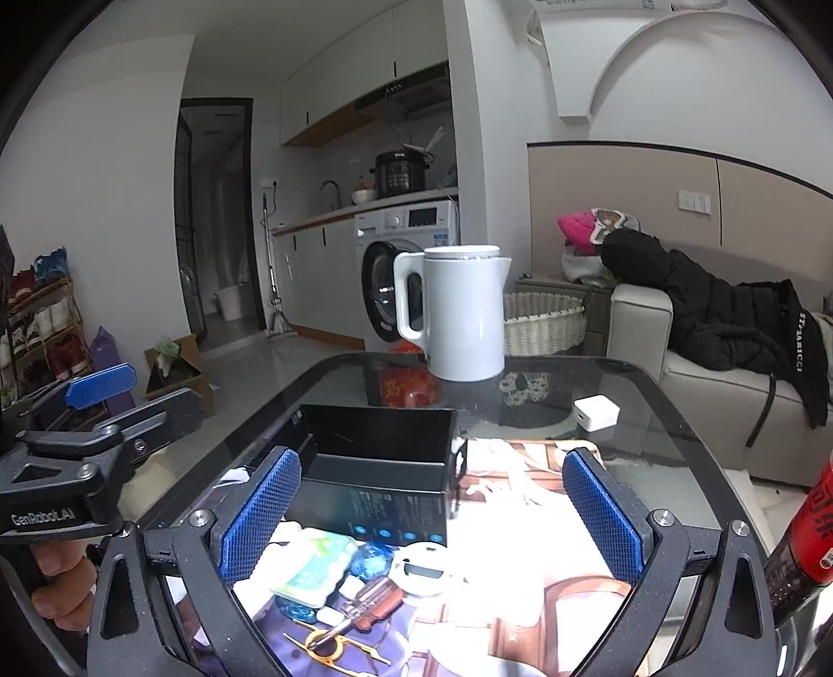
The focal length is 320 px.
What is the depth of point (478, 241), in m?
1.220
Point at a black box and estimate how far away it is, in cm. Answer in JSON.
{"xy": [377, 468], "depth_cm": 33.5}
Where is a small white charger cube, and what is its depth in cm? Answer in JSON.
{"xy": [594, 412], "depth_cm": 37.9}
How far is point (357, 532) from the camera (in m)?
0.240
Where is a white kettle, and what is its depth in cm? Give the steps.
Position in the image: (461, 335)
Opposite edges: (452, 246), (452, 380)
Apparent span = 380 - 246 = 134 px
Actual span ~ 22.4 cm
Depth = focal length * actual span / apparent span = 320 * 22.4 / 134 = 53.5 cm
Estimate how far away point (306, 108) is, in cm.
172.9
